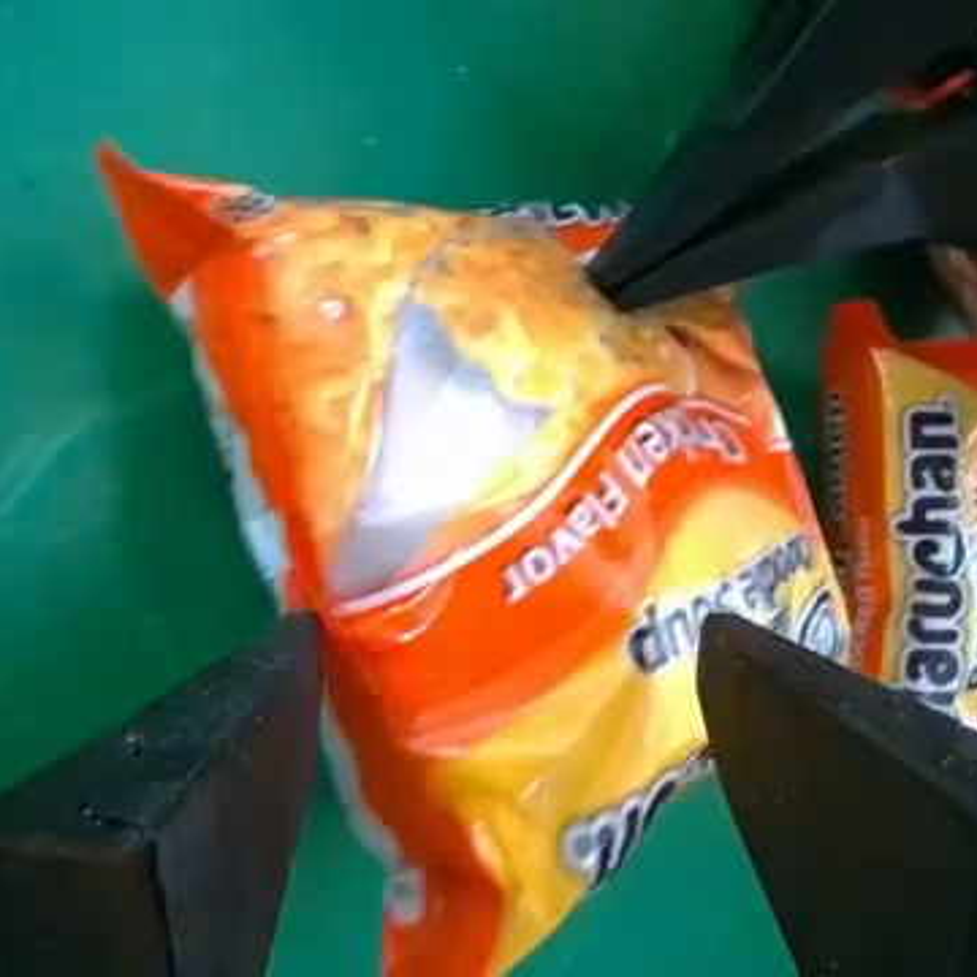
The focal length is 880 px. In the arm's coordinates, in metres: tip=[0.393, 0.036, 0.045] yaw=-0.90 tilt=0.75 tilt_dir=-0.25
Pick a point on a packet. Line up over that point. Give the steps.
Packet: pixel (481, 516)
Going straight down, the gripper lands at: (479, 646)
Offset right in the picture ≈ 0.003 m
Offset up in the picture ≈ 0.017 m
Picture right, in the arm's axes = (cos(yaw), sin(yaw)) = (cos(-0.90), sin(-0.90)) = (0.622, -0.783)
Picture up, in the arm's axes = (-sin(yaw), cos(yaw)) = (0.783, 0.622)
Move = offset right × picture right + offset up × picture up = 0.003 × (0.622, -0.783) + 0.017 × (0.783, 0.622) = (0.015, 0.008) m
New position = tip + move = (0.393, 0.036) + (0.015, 0.008) = (0.408, 0.044) m
Length of the move = √(0.015² + 0.008²) = 0.017 m
Lined up to begin with (within 0.02 m)? 0.017 < 0.02, so yes
